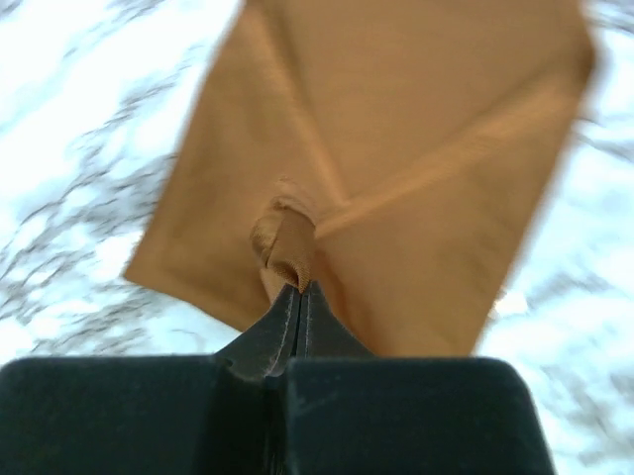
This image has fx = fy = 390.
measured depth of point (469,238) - 0.25 meters
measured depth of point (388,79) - 0.25 meters
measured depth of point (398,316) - 0.25 meters
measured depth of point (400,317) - 0.25 meters
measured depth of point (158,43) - 0.26 meters
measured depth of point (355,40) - 0.25 meters
